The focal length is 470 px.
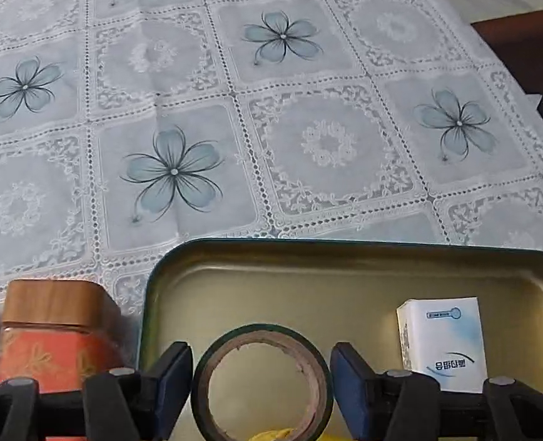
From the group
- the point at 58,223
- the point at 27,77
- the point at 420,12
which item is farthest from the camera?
the point at 420,12

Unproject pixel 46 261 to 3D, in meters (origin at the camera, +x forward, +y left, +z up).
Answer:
(0.304, 0.159, -0.028)

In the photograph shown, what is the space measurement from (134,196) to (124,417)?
269 mm

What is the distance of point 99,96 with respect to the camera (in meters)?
0.38

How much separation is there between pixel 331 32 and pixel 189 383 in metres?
0.39

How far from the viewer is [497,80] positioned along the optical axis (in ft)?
1.38

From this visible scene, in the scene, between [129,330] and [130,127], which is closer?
[129,330]

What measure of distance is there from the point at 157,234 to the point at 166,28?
222mm

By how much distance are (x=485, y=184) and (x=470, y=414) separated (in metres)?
0.31

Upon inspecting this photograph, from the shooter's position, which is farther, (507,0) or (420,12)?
(507,0)

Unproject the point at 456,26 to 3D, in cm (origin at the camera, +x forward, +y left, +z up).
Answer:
(45.8, -20.3, 21.6)

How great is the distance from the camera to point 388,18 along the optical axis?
451 mm

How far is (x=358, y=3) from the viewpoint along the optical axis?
0.46 metres

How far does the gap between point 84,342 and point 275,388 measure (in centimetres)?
11.9

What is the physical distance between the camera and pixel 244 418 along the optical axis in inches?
10.41

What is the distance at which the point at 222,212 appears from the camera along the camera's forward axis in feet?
1.09

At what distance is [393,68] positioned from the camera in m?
0.41

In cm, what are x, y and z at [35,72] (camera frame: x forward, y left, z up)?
(38.9, 22.3, 14.2)

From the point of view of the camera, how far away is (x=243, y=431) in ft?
0.86

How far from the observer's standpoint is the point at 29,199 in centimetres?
32.7

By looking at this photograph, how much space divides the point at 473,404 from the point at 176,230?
257mm

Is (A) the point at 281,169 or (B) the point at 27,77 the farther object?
(B) the point at 27,77

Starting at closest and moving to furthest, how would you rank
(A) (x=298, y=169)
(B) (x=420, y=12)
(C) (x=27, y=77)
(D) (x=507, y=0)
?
(A) (x=298, y=169) < (C) (x=27, y=77) < (B) (x=420, y=12) < (D) (x=507, y=0)
